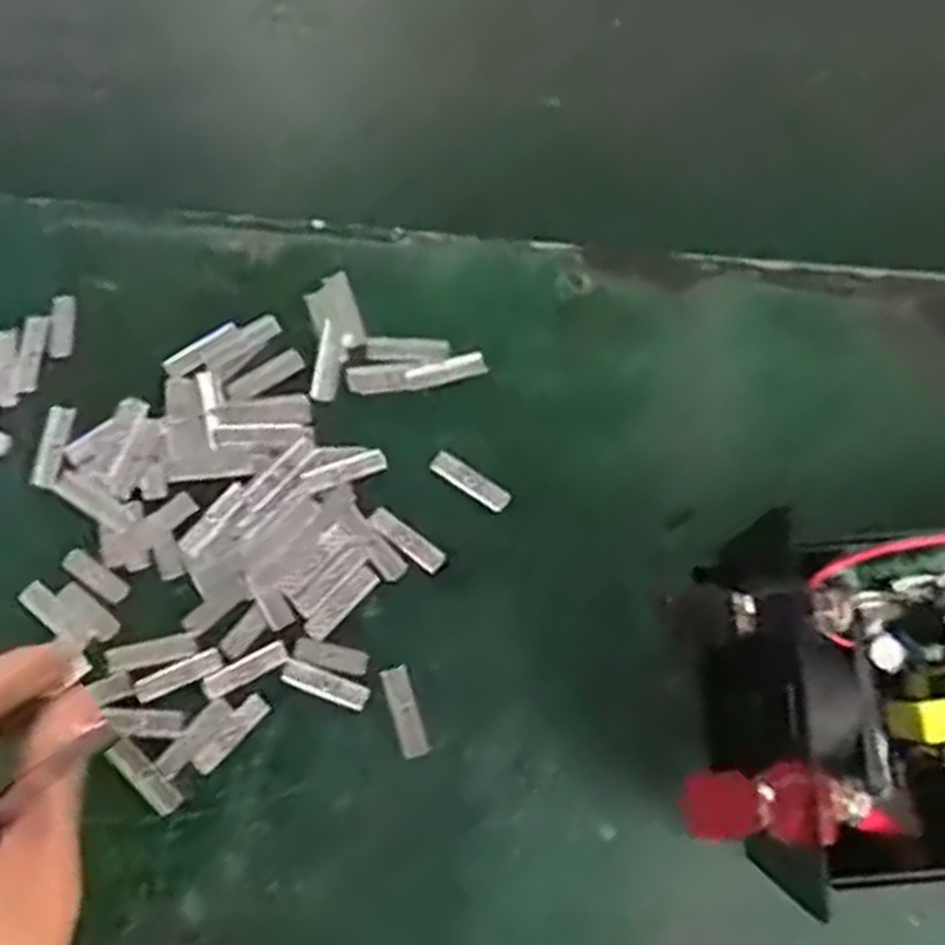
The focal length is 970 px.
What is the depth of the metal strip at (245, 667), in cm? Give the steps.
Edges: (204, 693), (287, 648)
Real size ≈ 3.2 cm
Apparent size = sqrt((287 - 204)^2 + (693 - 648)^2) = 94 px
Depth = focal length * real size / apparent size = 970 * 3.2 / 94 = 33.0 cm
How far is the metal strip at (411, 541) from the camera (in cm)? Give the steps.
Edges: (370, 514), (443, 567)
Real size ≈ 3.2 cm
Apparent size = sqrt((443 - 370)^2 + (567 - 514)^2) = 90 px
Depth = focal length * real size / apparent size = 970 * 3.2 / 90 = 34.5 cm
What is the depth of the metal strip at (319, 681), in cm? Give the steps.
Edges: (281, 668), (367, 702)
Real size ≈ 3.2 cm
Apparent size = sqrt((367 - 281)^2 + (702 - 668)^2) = 92 px
Depth = focal length * real size / apparent size = 970 * 3.2 / 92 = 33.7 cm
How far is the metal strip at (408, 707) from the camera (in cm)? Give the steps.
Edges: (392, 668), (418, 759)
Real size ≈ 3.2 cm
Apparent size = sqrt((418 - 392)^2 + (759 - 668)^2) = 95 px
Depth = focal length * real size / apparent size = 970 * 3.2 / 95 = 32.7 cm
